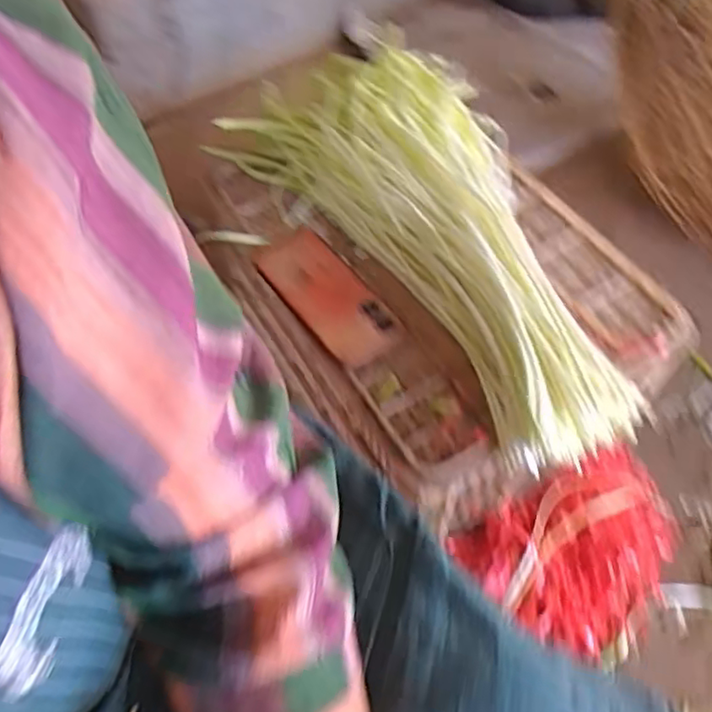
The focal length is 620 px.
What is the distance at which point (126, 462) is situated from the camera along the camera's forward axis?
204 millimetres

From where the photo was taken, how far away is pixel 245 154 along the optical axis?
722 millimetres

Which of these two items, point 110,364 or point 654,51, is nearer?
point 110,364

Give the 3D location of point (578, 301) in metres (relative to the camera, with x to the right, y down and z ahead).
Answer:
(0.226, -0.055, 0.634)

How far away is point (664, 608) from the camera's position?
27.37 inches

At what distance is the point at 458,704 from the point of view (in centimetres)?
27.1

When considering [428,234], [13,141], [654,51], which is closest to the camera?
[13,141]

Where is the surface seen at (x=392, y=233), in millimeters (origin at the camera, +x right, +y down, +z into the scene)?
(37, -122, 619)

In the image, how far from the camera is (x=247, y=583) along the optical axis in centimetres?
25.9

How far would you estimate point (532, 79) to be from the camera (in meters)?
1.245

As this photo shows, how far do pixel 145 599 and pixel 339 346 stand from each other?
1.130 feet

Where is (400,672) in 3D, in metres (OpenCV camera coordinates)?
(0.020, 0.144, 0.283)

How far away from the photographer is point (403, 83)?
2.431 ft

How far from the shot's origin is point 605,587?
670 millimetres

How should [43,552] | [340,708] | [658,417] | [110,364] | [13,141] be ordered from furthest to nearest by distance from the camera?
1. [658,417]
2. [340,708]
3. [43,552]
4. [110,364]
5. [13,141]

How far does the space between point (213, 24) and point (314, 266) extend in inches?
29.82

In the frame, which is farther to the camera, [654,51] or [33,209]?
[654,51]

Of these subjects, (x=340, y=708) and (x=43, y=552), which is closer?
(x=43, y=552)

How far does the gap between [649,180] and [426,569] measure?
0.941 meters

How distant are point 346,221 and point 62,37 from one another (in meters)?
0.498

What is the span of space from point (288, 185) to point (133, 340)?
53.2 centimetres

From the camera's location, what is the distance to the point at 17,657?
22.0cm

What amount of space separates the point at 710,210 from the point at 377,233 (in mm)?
655
